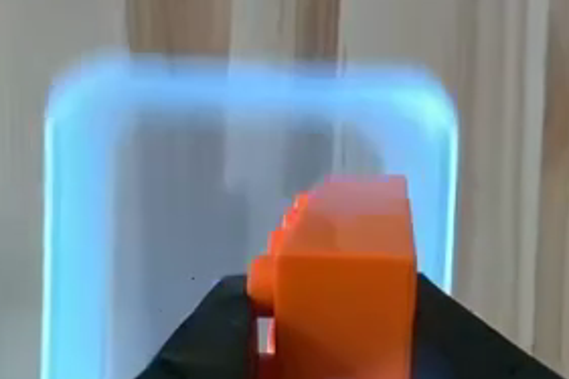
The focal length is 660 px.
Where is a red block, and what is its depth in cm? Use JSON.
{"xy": [341, 313], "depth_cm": 8.8}
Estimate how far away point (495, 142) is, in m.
0.277
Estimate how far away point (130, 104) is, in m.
0.270
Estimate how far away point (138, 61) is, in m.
0.270
